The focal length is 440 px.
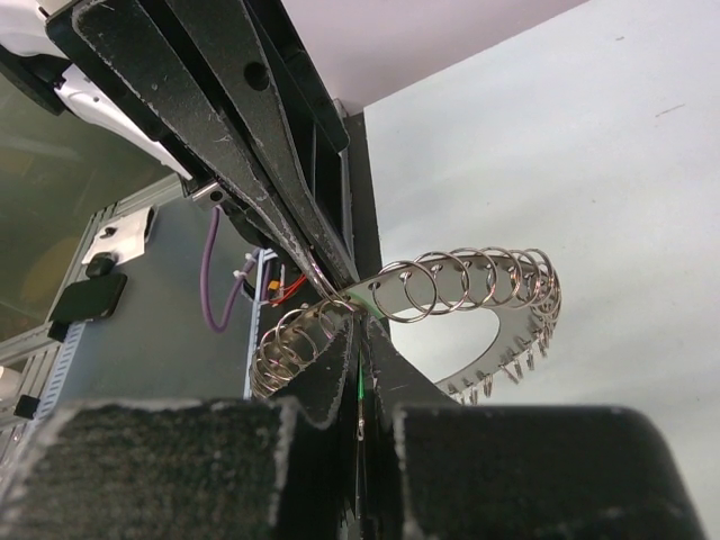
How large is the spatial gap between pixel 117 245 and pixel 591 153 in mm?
739

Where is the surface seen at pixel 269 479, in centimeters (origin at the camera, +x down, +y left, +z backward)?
(1.5, 0.7, -3.1)

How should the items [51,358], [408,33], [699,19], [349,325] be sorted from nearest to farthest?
[349,325] < [699,19] < [408,33] < [51,358]

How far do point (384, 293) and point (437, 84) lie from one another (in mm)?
543

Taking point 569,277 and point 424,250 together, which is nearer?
point 569,277

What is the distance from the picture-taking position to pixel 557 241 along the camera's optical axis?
40.0 cm

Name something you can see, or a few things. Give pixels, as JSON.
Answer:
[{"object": "green tag", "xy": [360, 379]}, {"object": "keyring", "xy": [524, 316]}]

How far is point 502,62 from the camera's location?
22.52 inches

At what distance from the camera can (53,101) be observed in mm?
436

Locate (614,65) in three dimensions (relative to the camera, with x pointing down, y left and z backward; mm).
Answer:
(-229, -276, -481)

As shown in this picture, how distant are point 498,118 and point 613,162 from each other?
15.0 cm

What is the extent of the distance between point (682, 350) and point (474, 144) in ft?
1.007

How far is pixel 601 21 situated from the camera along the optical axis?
528 mm

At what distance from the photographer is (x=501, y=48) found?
589mm

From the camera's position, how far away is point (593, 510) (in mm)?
29

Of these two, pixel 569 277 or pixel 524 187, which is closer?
pixel 569 277

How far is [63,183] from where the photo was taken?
964 mm

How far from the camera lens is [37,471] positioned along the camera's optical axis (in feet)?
0.103
